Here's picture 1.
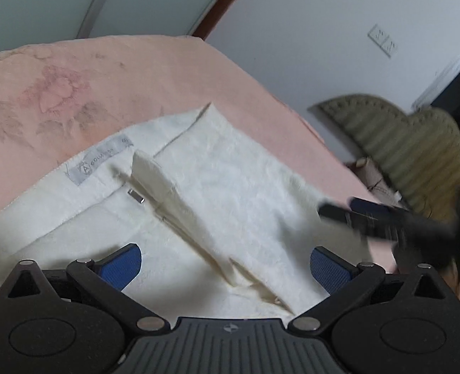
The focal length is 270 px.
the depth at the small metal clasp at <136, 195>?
18.9cm

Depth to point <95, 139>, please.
20.8cm

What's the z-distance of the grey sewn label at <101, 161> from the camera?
18.8cm

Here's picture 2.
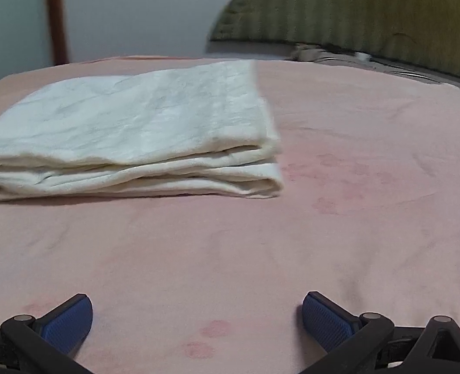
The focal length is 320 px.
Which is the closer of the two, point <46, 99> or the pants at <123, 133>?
the pants at <123, 133>

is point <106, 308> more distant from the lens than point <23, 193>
no

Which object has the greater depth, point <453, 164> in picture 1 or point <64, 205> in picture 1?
point <453, 164> in picture 1

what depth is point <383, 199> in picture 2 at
24.6cm

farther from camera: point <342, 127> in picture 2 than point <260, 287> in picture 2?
yes

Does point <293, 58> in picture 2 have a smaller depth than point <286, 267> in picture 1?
no

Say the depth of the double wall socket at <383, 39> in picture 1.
109.8cm

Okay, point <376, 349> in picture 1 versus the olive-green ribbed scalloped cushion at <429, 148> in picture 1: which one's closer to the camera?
point <376, 349> in picture 1

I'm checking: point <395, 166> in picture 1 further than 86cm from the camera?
yes

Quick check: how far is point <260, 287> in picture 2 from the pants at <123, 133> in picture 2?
16.9cm

